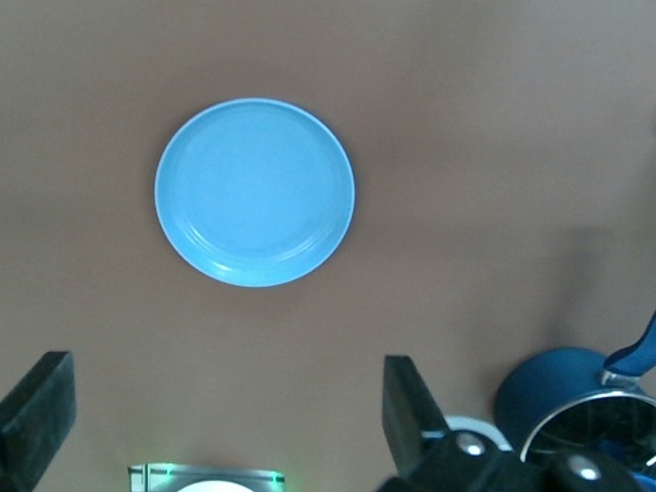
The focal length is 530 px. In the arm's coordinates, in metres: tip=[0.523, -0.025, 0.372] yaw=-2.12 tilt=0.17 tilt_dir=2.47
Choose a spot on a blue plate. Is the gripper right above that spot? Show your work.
Blue plate: pixel (254, 177)
Spot straight below the gripper: (260, 132)
Error right in the image ≈ -0.007 m
Error up in the image ≈ -0.048 m
Image right, in the arm's axes = (cos(yaw), sin(yaw)) = (cos(-2.12), sin(-2.12)) = (-0.522, -0.853)
Image up, in the arm's axes = (-sin(yaw), cos(yaw)) = (0.853, -0.522)
Move = error right × image right + error up × image up = -0.007 × (-0.522, -0.853) + (-0.048) × (0.853, -0.522) = (-0.037, 0.031) m
New position = tip + move = (0.523, -0.025) + (-0.037, 0.031) = (0.486, 0.006) m
Length of the move = √((-0.037)² + 0.031²) = 0.048 m
Lined up (within 0.02 m)? 0.048 ≥ 0.02, so no
